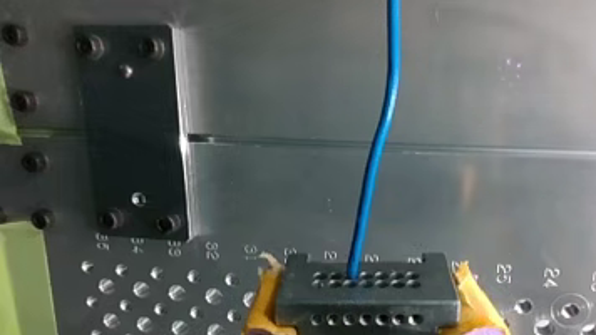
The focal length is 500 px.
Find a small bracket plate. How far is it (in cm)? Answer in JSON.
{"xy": [124, 54], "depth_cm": 22.6}
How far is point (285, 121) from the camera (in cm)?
22.5
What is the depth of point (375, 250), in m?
0.234
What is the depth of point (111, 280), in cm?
26.5
